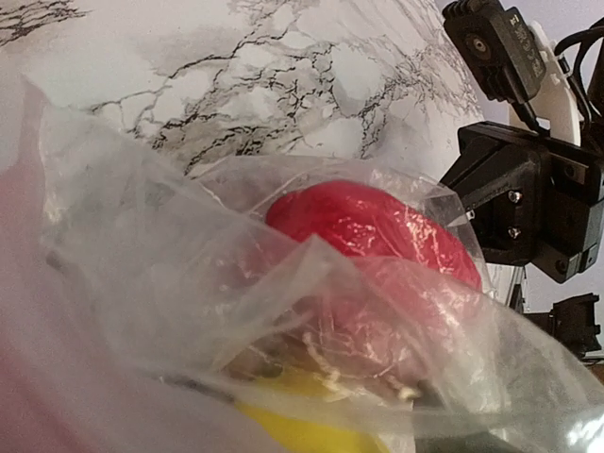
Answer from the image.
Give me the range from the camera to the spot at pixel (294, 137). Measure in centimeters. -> 14.9 cm
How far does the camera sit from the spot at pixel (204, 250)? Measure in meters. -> 0.103 m
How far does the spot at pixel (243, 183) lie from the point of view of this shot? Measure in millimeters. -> 115 mm
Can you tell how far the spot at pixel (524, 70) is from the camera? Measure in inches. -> 4.1 in
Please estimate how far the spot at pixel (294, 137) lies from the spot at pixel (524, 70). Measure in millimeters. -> 113 mm
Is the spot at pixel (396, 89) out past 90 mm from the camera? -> yes
